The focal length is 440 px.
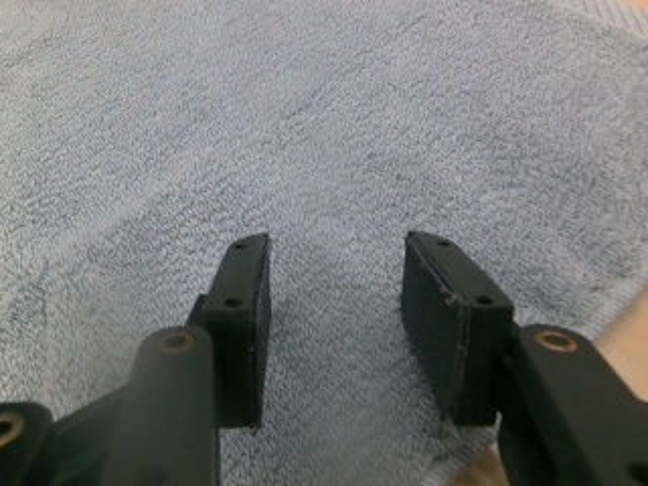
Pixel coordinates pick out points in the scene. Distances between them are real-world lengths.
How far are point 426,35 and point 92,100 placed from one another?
0.152m

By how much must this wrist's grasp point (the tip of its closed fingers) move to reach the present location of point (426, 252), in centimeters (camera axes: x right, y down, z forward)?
(2.0, -0.4, -1.7)

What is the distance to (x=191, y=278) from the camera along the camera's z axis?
144 mm

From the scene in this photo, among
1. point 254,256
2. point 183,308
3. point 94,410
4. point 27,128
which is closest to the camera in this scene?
point 94,410

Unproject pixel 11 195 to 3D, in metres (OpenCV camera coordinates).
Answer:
(-0.130, -0.020, 0.174)

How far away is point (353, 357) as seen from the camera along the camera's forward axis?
0.113 m

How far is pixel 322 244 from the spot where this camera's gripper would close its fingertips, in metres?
0.036

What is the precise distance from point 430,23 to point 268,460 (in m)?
0.182

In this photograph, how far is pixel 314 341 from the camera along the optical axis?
119mm

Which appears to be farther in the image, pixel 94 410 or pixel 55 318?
pixel 55 318

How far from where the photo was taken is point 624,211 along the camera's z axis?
0.466 feet

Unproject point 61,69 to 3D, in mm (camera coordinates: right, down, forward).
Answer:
(-129, -86, 209)

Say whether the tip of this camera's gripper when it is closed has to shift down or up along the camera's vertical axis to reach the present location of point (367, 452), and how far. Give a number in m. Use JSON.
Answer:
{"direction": "down", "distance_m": 0.039}

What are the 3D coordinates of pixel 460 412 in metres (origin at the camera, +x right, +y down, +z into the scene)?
(0.025, 0.031, 0.082)

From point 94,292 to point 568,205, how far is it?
160mm

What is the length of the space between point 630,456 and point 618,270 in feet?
0.321

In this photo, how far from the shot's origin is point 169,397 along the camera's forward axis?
5.9cm

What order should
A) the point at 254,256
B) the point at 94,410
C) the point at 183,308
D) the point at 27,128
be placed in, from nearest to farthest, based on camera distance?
the point at 94,410, the point at 254,256, the point at 183,308, the point at 27,128

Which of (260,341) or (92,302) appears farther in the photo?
(92,302)

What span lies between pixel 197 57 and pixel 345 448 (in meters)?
0.180

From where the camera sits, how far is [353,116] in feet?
0.572

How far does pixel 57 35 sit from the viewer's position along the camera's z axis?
0.730ft

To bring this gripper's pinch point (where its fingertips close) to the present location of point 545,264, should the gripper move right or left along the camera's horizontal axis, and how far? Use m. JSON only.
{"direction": "right", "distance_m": 0.063}

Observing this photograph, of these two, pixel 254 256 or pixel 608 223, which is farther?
pixel 608 223

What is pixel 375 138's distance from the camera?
16.8 centimetres

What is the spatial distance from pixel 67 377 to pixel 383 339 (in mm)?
93

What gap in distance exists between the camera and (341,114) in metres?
0.176
